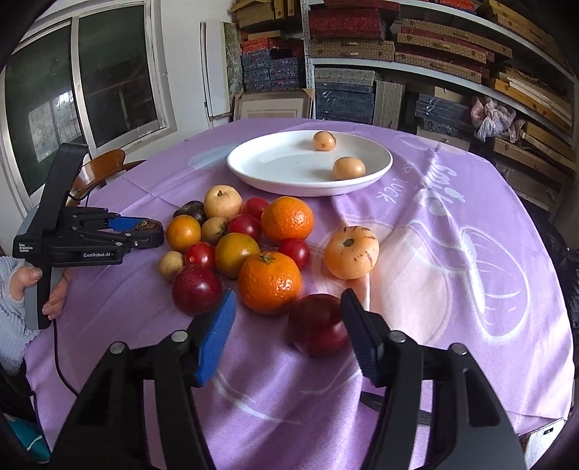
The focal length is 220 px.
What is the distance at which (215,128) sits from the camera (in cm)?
71.5

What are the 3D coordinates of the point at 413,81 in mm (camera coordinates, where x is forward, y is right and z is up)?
(981, 806, 1000)

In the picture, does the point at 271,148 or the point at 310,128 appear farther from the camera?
the point at 310,128

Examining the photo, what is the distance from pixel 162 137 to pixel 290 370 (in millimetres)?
1529

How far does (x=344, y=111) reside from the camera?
1243 millimetres

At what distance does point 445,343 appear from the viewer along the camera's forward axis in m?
0.12

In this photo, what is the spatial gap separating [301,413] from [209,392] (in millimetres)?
57

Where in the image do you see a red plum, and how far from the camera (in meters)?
(317, 325), 0.119 meters

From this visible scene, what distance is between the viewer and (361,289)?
0.16 meters

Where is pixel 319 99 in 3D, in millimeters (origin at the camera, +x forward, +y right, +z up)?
(1271, 220, 931)

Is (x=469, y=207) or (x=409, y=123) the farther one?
(x=409, y=123)

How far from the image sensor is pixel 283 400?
10.9cm

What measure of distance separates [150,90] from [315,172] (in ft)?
4.92

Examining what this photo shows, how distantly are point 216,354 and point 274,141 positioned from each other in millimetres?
410

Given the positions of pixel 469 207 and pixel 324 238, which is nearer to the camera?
pixel 324 238

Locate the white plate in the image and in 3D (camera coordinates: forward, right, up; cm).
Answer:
(253,177), at (25.5, -3.9, 7.2)

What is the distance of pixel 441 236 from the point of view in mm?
207

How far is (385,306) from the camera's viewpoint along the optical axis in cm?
15.1

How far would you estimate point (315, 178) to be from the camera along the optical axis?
0.30 m
